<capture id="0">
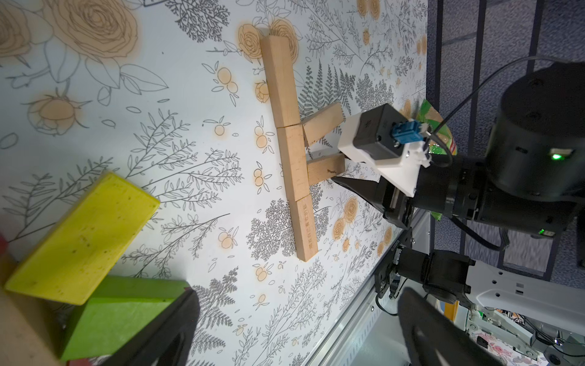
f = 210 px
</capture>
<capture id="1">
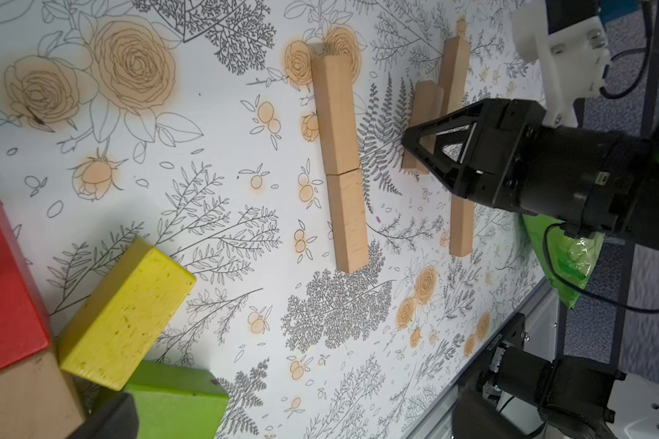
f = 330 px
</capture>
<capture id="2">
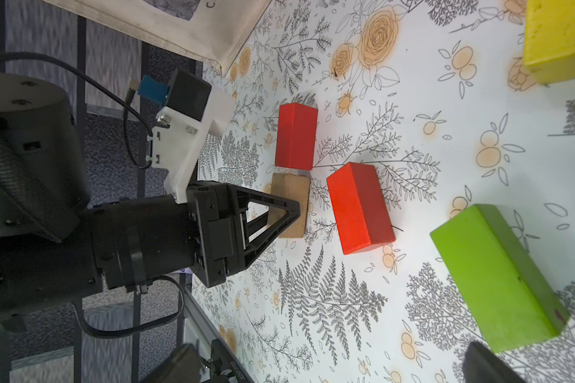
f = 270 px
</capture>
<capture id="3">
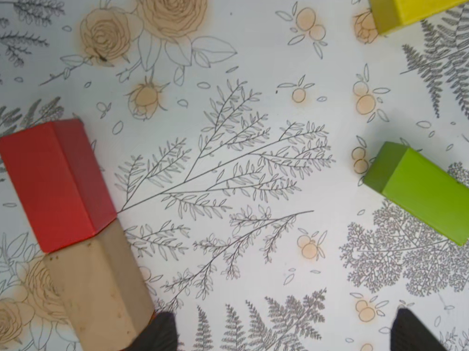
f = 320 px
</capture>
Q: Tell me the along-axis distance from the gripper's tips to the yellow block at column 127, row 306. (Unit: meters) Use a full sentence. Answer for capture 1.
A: Along the gripper's pointing direction, the yellow block at column 127, row 306 lies ahead of the fingertips by 0.053 m.
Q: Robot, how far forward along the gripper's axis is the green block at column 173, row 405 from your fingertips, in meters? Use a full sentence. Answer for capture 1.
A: Moving straight along its axis, the tool tip reaches the level of the green block at column 173, row 405 after 0.047 m.
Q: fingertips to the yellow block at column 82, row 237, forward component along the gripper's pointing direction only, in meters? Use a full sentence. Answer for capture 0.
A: Looking down the gripper's axis, the fingertips are behind the yellow block at column 82, row 237 by 0.016 m.
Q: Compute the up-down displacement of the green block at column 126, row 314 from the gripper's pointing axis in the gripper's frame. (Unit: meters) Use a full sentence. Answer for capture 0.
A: On the wrist cam picture, the green block at column 126, row 314 is away from where the fingers aim, vertically, by 0.028 m down.
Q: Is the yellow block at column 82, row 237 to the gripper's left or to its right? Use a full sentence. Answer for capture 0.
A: To line up with the yellow block at column 82, row 237, the gripper must shift left.
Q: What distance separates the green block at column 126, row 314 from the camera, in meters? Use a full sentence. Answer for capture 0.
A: The estimated depth of the green block at column 126, row 314 from the camera is 0.117 m.
